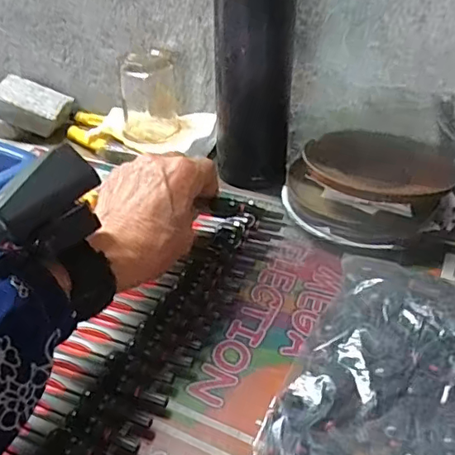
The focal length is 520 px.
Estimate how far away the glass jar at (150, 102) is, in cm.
52.9
